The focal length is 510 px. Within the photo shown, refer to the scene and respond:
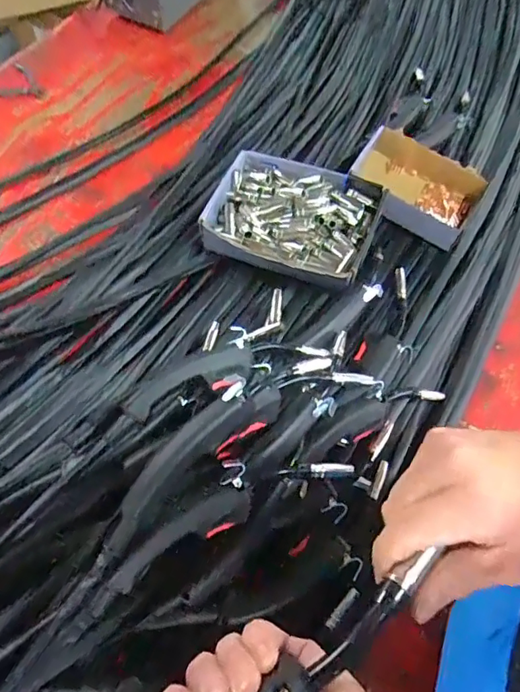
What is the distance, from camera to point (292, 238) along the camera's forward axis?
2.552 ft

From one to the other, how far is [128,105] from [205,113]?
293mm

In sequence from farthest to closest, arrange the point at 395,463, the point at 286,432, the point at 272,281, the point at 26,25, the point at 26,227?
the point at 26,25, the point at 26,227, the point at 272,281, the point at 395,463, the point at 286,432

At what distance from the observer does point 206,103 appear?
3.506 ft

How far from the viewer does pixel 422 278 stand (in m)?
0.803

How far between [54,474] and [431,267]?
2.031 feet

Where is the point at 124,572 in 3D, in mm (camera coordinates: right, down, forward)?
(-130, 217, 494)

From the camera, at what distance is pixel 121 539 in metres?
0.501

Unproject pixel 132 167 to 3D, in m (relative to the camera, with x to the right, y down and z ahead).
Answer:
(-0.242, -0.338, 0.973)

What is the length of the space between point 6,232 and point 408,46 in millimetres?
1084

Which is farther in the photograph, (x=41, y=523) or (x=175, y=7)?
(x=175, y=7)

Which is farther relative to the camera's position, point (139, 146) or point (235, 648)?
point (139, 146)

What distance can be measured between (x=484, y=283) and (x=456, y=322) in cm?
9.9

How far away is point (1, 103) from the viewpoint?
1.077 meters

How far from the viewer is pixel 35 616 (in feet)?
1.819

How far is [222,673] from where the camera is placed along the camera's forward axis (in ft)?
0.909

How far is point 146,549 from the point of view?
0.507 metres

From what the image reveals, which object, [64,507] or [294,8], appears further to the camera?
[294,8]

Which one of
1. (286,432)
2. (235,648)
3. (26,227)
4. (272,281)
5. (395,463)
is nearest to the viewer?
(235,648)

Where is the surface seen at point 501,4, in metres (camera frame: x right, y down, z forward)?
(0.636, -0.900, 1.354)

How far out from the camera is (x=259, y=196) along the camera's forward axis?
32.15 inches

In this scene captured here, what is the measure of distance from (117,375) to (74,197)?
39.3cm

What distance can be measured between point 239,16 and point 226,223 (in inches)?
37.03
